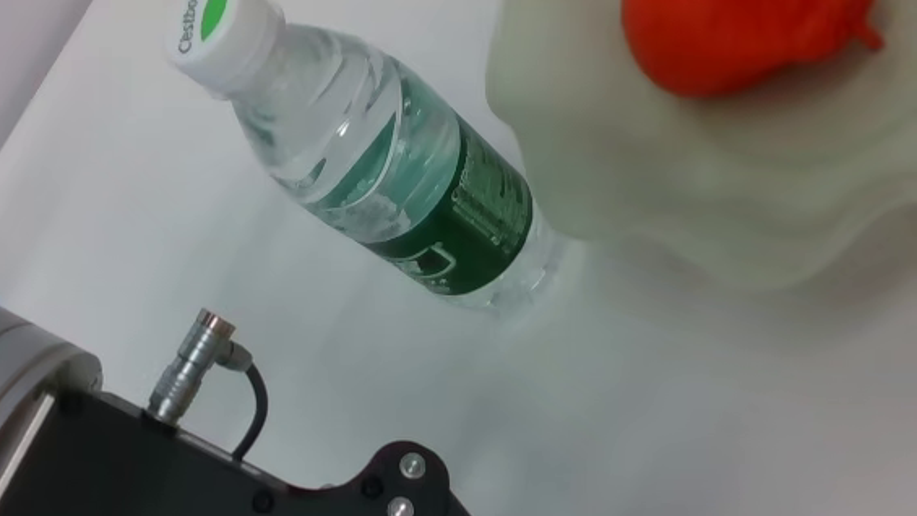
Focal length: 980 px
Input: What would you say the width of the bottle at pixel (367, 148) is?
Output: 2.2 inches.
